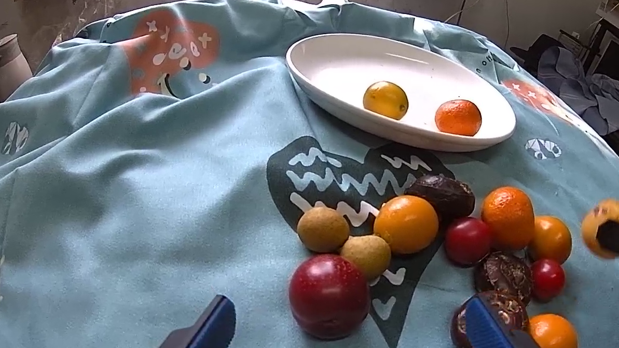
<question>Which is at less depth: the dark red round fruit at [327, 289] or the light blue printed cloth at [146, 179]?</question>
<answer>The dark red round fruit is in front.</answer>
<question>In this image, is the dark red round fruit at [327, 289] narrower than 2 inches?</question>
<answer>Yes.</answer>
